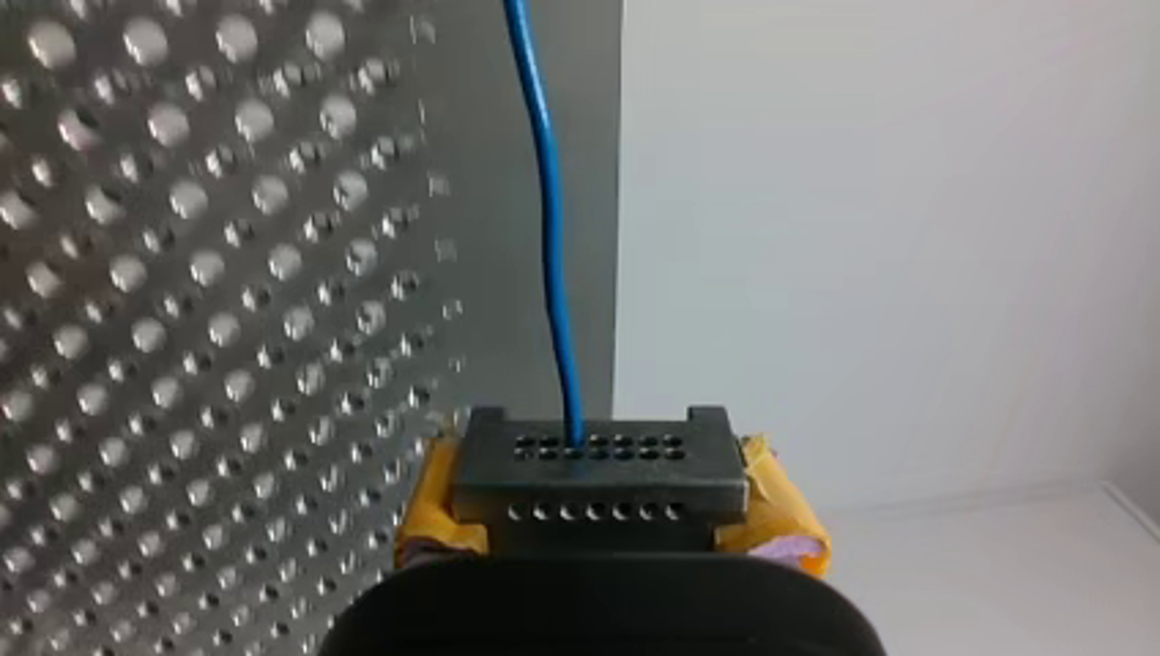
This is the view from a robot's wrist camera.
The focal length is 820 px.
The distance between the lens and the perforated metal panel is 9 inches.
